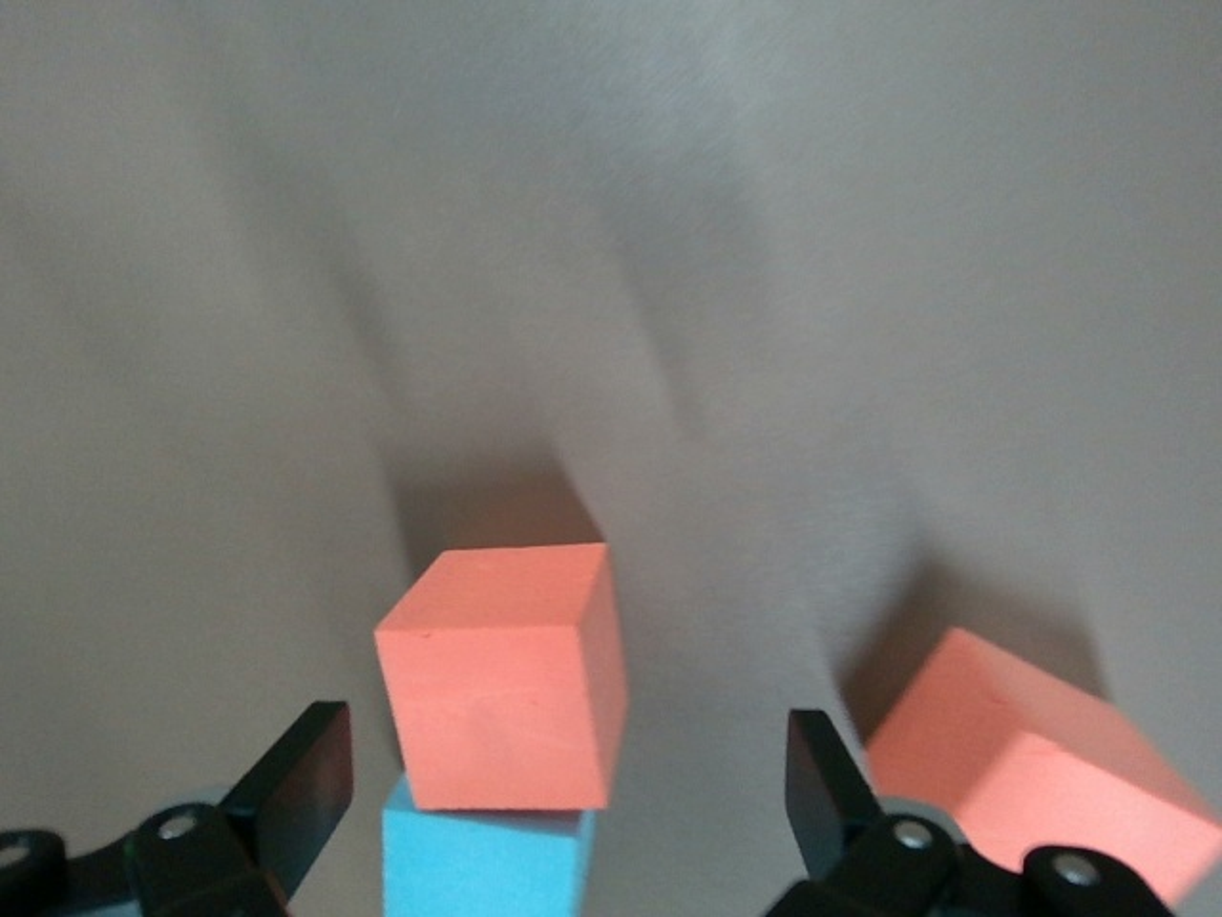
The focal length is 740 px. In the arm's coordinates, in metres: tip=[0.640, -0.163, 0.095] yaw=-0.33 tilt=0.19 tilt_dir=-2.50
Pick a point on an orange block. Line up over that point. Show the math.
Orange block: at (508, 675)
Spot straight below the gripper: (603, 629)
Error right in the image ≈ -0.024 m
Error up in the image ≈ -0.006 m
Image right, in the arm's axes = (cos(yaw), sin(yaw)) = (cos(-0.33), sin(-0.33)) = (0.946, -0.324)
Image up, in the arm's axes = (-sin(yaw), cos(yaw)) = (0.324, 0.946)
Move = error right · image right + error up · image up = -0.024 · (0.946, -0.324) + (-0.006) · (0.324, 0.946) = (-0.025, 0.002) m
Target = tip + move = (0.640, -0.163) + (-0.025, 0.002) = (0.615, -0.161) m
Length of the move = √((-0.025)² + 0.002²) = 0.025 m
Lined up already (within 0.02 m)? 0.025 ≥ 0.02, so no
